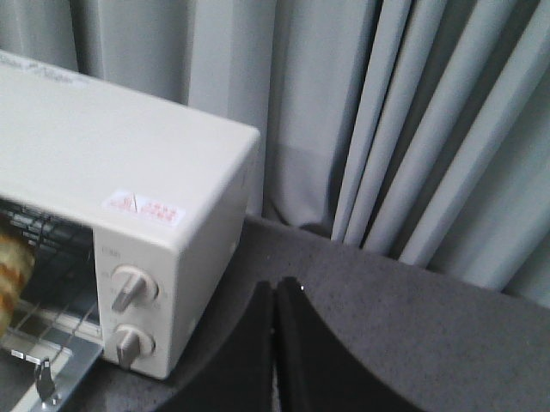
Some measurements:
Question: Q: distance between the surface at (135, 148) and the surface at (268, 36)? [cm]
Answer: Just about 24.3 cm.

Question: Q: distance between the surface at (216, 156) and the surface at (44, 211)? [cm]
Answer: Just about 14.6 cm.

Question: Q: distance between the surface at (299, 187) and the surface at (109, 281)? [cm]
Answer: Just about 36.9 cm.

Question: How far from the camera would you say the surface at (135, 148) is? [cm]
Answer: Approximately 36.7 cm.

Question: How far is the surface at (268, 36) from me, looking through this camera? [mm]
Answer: Estimated at 517 mm.

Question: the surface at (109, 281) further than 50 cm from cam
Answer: no

